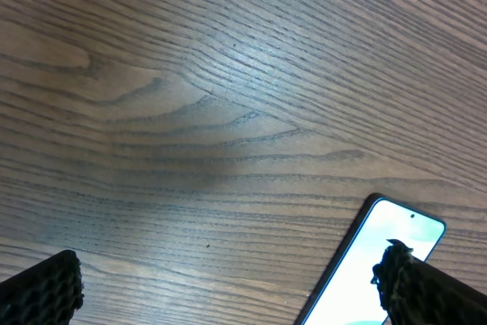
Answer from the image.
**Question:** How far must the end effector travel sideways and vertically to aim directly at the phone at (344, 303) in mm?
**Answer:** right by 101; down by 138

**Question:** How much more must the gripper move forward for its fingers to be level with the phone at (344, 303) in mm? Number only.
**Answer:** 95

